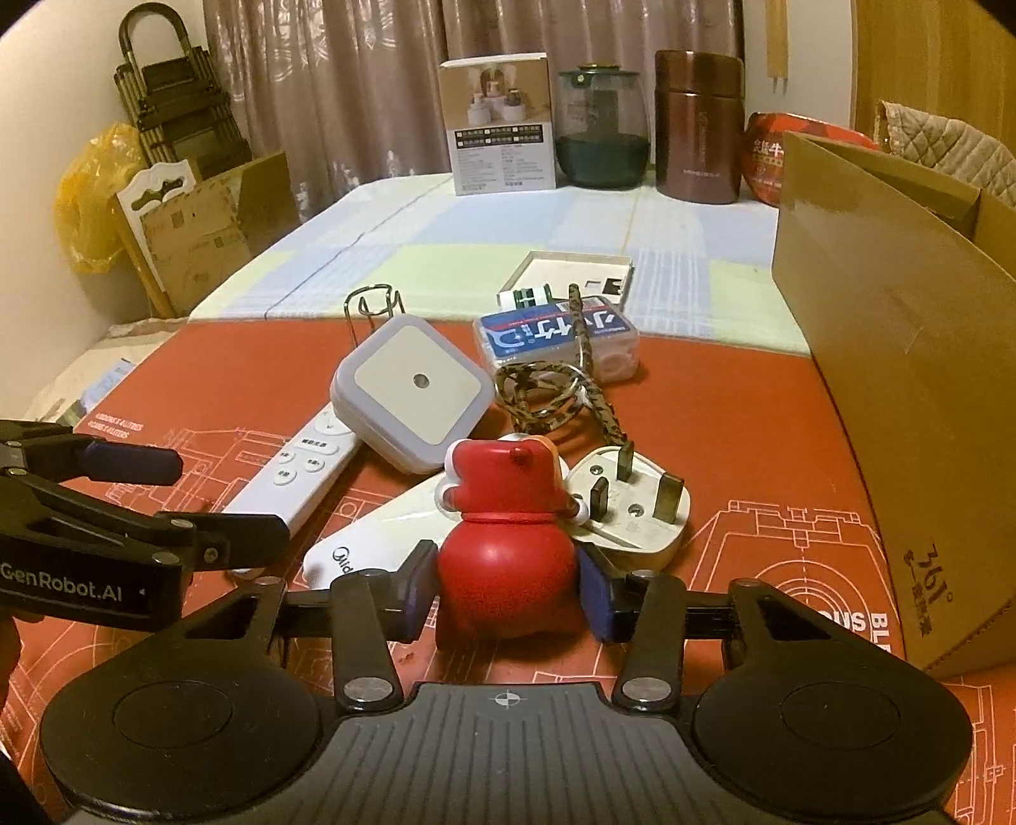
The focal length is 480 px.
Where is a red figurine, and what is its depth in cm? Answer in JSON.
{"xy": [506, 565], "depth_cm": 12.1}
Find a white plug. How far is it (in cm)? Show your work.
Location: (640, 505)
Edges: (571, 470), (679, 540)
Apparent span = sqrt((679 - 571)**2 + (540 - 470)**2) = 129 px
True span ~ 4.8 cm
Distance from the camera = focal length * true span / apparent span = 480 * 4.8 / 129 = 17.9 cm
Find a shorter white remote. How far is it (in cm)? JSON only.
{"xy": [291, 485], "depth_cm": 20.0}
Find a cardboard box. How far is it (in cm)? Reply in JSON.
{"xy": [495, 101], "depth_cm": 46.3}
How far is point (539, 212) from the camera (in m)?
0.477
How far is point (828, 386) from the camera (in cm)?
23.0
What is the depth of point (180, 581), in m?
0.089
